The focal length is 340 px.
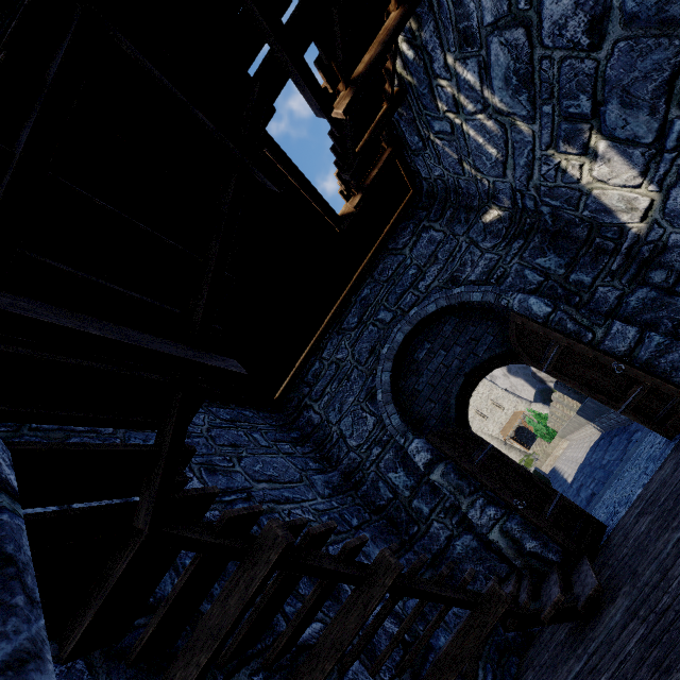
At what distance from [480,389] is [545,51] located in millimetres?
66161

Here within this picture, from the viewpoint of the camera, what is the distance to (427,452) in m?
5.84

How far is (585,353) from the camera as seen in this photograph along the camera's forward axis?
5.13 m

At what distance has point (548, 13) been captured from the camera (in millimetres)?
3125

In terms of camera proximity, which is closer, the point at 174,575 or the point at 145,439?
the point at 174,575

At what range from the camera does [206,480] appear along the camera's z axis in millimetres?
4258

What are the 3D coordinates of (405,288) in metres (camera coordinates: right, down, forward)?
(1.38, -1.09, 7.18)

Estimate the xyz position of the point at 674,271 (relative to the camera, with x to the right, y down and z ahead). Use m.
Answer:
(4.87, -1.00, 4.96)

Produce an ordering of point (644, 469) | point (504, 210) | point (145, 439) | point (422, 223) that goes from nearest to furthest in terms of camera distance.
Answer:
1. point (145, 439)
2. point (644, 469)
3. point (504, 210)
4. point (422, 223)

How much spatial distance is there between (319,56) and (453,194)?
4.34 m

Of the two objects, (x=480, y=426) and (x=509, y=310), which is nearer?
(x=509, y=310)

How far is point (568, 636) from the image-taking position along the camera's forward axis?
12.0 feet

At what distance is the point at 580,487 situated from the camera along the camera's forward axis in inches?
378

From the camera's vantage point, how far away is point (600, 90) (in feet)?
11.4

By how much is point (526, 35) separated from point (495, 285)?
366 cm

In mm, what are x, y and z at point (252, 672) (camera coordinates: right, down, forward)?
(-669, 2533, 2594)

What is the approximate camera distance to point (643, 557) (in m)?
3.30

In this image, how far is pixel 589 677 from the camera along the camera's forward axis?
2.80 m

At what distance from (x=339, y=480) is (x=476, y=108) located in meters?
6.36

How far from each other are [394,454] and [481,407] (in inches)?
2468

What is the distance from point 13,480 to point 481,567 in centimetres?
601

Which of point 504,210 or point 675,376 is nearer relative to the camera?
point 675,376

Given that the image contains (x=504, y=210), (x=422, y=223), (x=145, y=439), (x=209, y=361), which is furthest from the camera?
(x=422, y=223)
